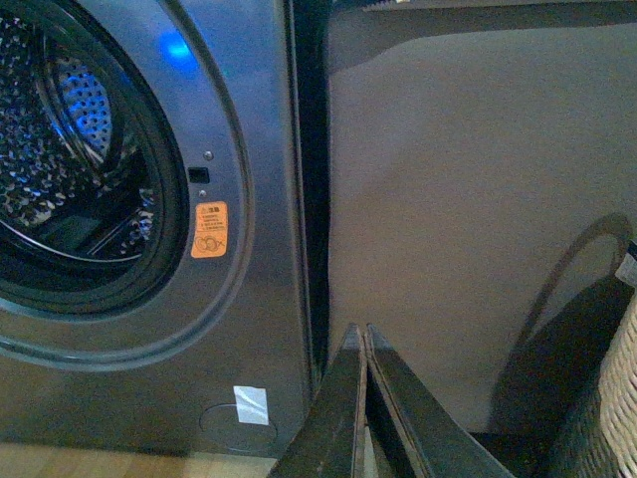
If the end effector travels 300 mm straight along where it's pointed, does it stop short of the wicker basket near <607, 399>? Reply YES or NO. NO
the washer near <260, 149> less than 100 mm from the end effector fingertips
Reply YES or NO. NO
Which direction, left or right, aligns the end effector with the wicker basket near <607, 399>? Right
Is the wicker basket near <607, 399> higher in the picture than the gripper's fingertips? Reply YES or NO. NO
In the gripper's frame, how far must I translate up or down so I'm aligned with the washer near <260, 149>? Down 26 mm
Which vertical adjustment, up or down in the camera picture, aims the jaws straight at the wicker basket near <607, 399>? Down
